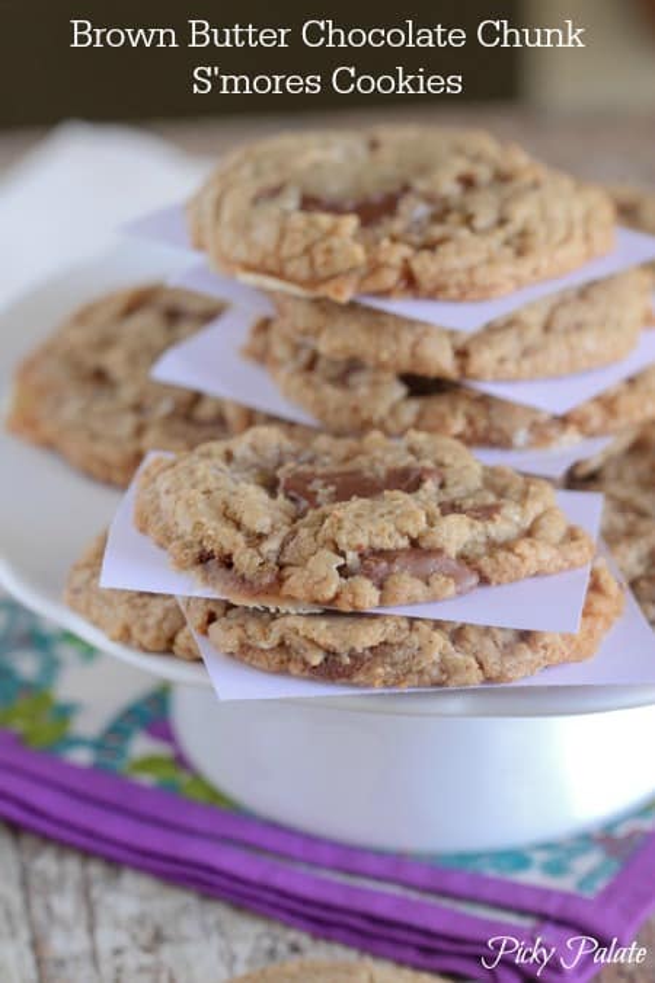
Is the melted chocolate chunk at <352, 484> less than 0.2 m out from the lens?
No.
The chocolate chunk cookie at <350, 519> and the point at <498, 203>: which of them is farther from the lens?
The point at <498, 203>.
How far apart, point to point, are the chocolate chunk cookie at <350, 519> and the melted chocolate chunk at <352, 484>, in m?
Approximately 0.017 m.
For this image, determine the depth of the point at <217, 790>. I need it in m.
Approximately 0.510 m.
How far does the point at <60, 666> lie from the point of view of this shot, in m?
Approximately 0.557 m.
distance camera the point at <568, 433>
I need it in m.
Approximately 0.497 m.
